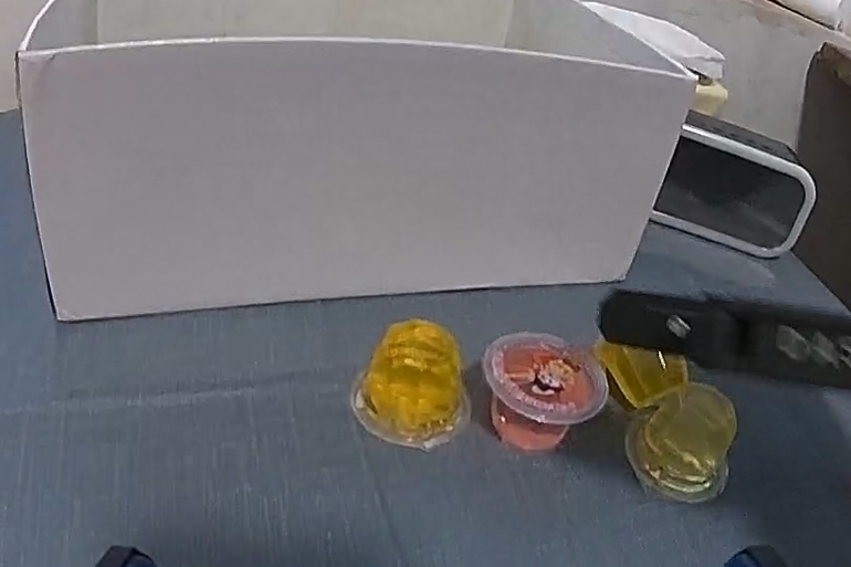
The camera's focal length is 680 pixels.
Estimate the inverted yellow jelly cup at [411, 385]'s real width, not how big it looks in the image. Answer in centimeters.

Probably around 4.1 centimeters.

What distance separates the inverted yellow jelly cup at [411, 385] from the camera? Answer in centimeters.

Maybe 24.3 centimeters.

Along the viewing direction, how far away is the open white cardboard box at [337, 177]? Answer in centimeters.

The open white cardboard box at [337, 177] sits about 25.8 centimeters away.

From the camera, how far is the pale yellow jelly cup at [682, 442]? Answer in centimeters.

Maybe 25.1 centimeters.

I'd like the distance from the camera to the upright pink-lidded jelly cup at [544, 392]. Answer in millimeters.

I'd estimate 239 millimeters.

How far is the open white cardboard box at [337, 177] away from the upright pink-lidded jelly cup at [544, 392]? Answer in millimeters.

Around 115 millimeters.

